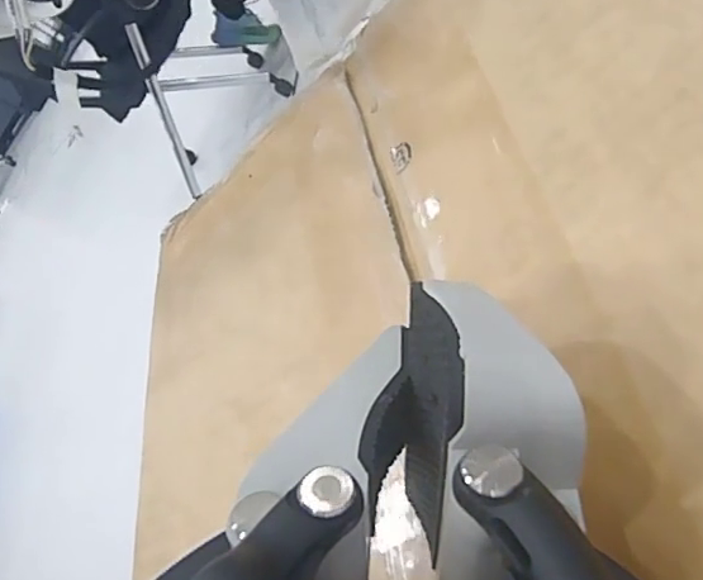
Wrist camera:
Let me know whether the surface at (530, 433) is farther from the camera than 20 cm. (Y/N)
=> N
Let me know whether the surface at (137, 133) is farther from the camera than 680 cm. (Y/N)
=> N
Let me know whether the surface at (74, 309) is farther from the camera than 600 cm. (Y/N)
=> N
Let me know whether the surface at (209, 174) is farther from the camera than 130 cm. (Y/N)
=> Y
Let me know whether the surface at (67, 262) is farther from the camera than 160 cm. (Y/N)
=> Y
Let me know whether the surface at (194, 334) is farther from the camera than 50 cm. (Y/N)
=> N
